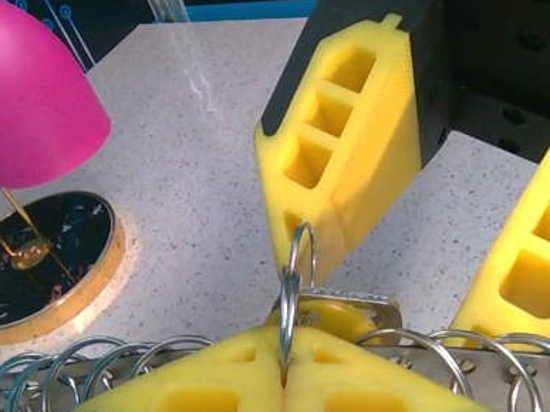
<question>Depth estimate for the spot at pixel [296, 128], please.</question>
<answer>4.9 in, roughly.</answer>
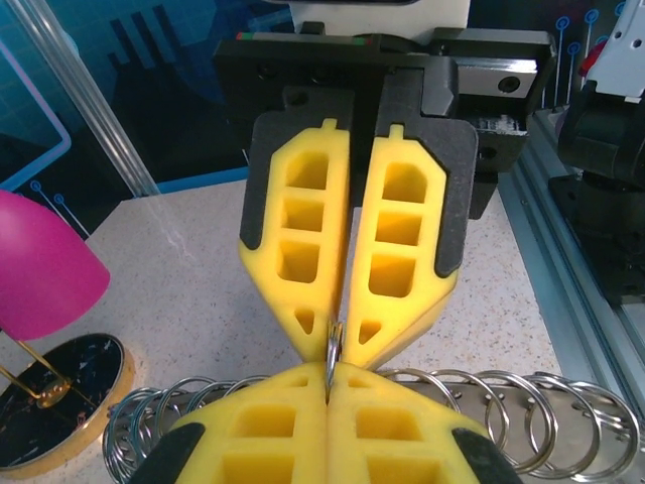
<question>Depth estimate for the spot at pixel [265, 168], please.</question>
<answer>4.1 in, roughly.</answer>
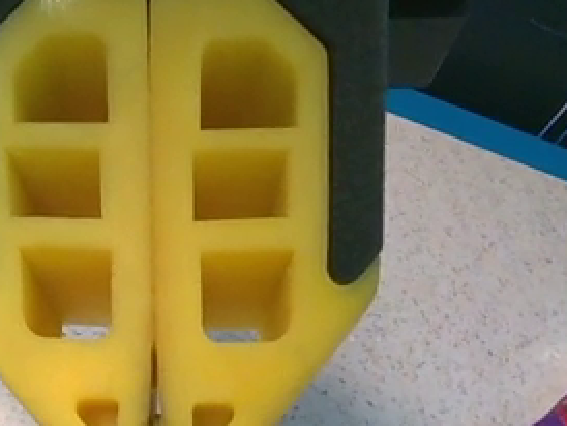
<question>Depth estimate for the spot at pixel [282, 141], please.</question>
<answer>3.6 in, roughly.</answer>
